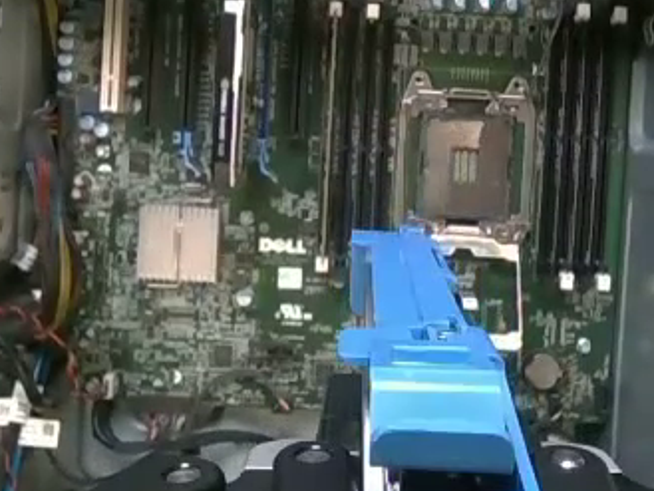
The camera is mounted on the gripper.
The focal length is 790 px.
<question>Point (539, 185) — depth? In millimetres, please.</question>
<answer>445 mm</answer>
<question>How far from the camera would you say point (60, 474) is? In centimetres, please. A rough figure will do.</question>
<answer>46 cm</answer>
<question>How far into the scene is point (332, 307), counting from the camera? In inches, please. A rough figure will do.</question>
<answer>18 in</answer>
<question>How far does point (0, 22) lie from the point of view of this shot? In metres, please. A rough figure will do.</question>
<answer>0.38 m</answer>
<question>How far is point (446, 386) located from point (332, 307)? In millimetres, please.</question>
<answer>336 mm</answer>
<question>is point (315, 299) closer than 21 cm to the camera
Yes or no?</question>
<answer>no</answer>
